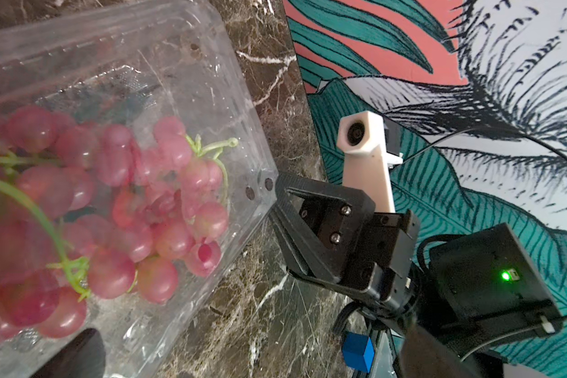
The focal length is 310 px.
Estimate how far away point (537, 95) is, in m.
0.334
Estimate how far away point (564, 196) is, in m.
0.355
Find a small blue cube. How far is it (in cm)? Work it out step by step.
Pixel: (358, 351)
Endpoints: (342, 347), (374, 356)
Size in pixels = sqrt((374 - 342)^2 + (356 - 347)^2) = 33 px
Real size: about 4.4 cm
Distance from the camera = focal length * real size / size in pixels = 310 * 4.4 / 33 = 41.3 cm
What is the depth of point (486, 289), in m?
0.199
